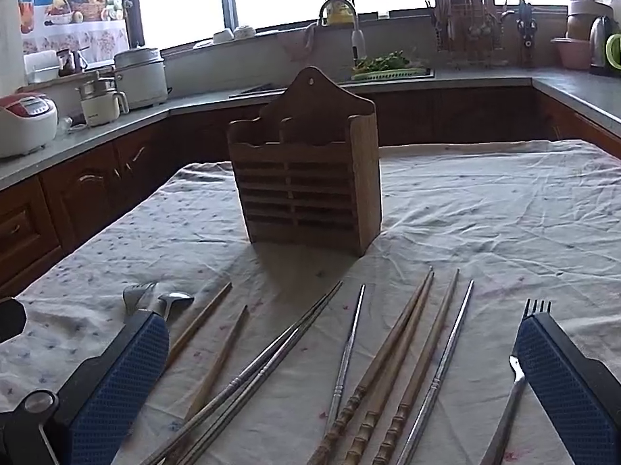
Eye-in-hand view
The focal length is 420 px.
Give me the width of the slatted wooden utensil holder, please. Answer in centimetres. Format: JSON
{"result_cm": 15.7}
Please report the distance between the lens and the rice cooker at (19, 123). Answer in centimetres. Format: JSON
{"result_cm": 106.4}
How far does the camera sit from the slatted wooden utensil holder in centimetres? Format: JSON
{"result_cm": 40.6}
